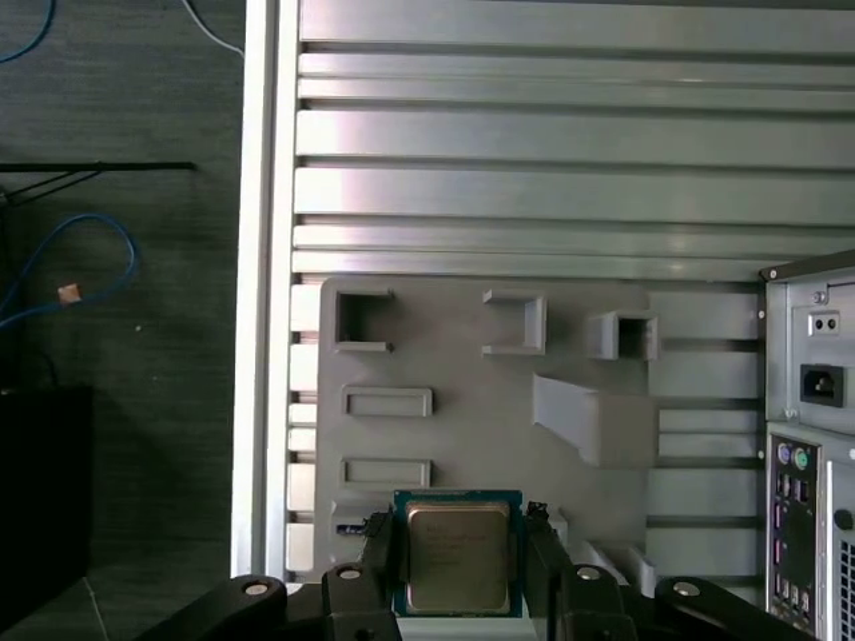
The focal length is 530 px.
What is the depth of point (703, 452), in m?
0.356
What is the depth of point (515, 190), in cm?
35.9
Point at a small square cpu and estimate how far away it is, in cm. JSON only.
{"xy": [461, 570], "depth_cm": 15.0}
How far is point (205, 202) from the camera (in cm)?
121.9
